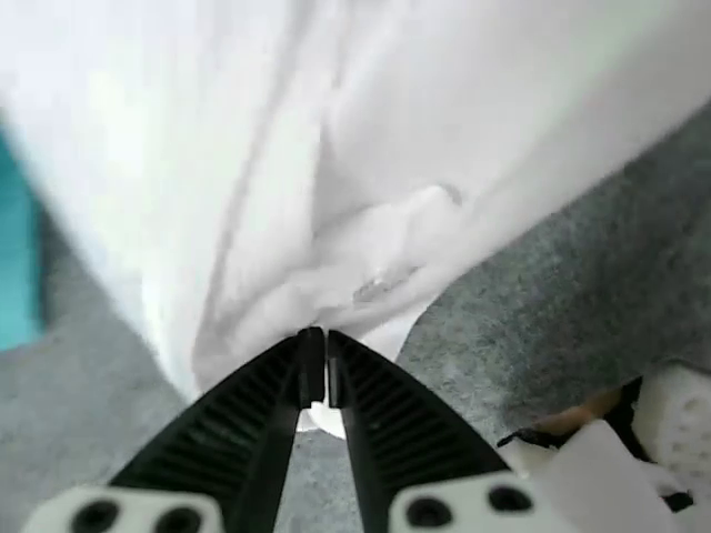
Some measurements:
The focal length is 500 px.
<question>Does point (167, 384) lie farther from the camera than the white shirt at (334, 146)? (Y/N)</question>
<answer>Y</answer>
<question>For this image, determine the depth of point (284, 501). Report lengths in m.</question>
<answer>0.190 m</answer>
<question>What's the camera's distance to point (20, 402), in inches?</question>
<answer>6.5 in</answer>
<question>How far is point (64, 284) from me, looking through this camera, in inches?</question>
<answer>5.9 in</answer>
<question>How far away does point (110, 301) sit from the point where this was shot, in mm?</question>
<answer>151 mm</answer>
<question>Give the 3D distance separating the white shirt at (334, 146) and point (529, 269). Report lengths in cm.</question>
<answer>6.8 cm</answer>
